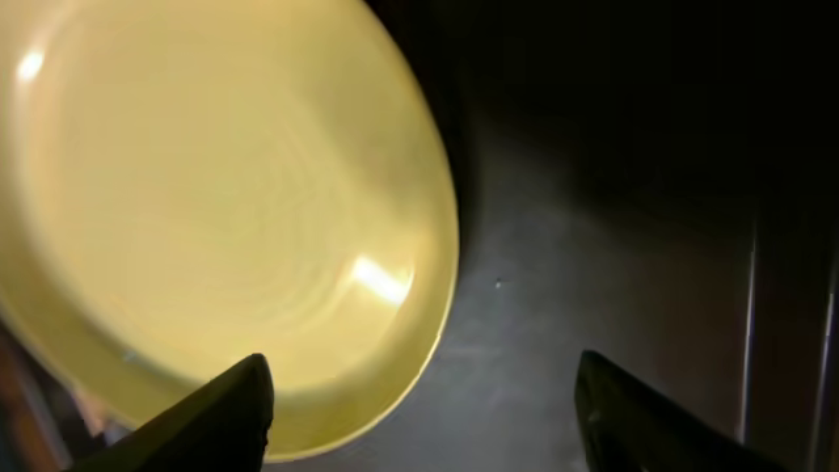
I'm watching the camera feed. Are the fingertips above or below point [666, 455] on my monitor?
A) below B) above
B
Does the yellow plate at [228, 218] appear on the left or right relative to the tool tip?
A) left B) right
A
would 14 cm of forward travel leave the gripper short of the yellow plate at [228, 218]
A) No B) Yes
A
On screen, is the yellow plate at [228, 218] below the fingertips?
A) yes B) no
B
